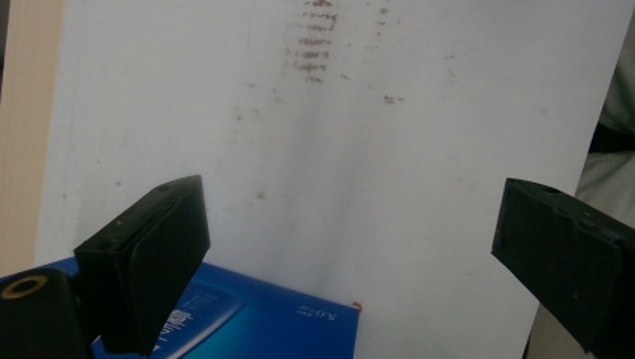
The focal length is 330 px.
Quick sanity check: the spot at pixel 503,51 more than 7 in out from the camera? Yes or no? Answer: Yes
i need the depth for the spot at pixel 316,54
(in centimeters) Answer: 28.7 cm
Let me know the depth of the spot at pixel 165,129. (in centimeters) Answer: 32.0 cm
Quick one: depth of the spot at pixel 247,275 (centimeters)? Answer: 31.5 cm
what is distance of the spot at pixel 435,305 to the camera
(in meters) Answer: 0.286 m
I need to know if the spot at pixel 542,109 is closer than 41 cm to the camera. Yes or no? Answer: Yes
